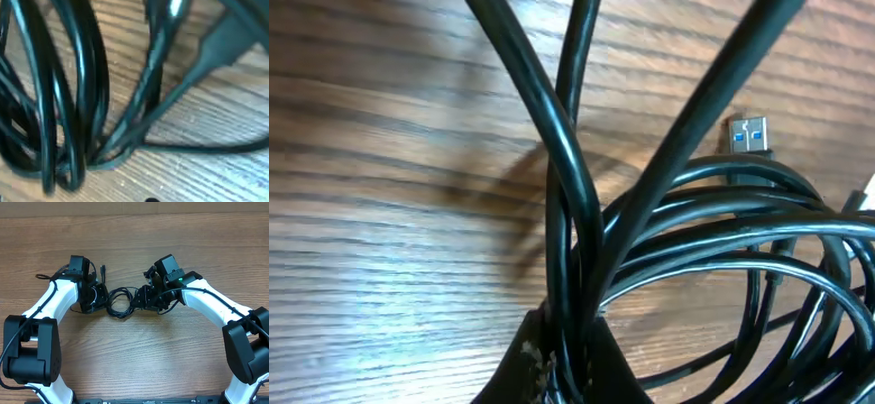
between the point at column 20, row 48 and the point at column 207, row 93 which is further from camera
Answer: The point at column 20, row 48 sits farther back.
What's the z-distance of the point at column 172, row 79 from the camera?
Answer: About 15.2 centimetres from the camera.
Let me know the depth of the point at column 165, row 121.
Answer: It's roughly 16.1 centimetres from the lens.
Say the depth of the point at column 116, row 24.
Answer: The point at column 116, row 24 sits about 15.8 centimetres away.
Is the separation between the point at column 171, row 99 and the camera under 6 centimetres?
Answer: No
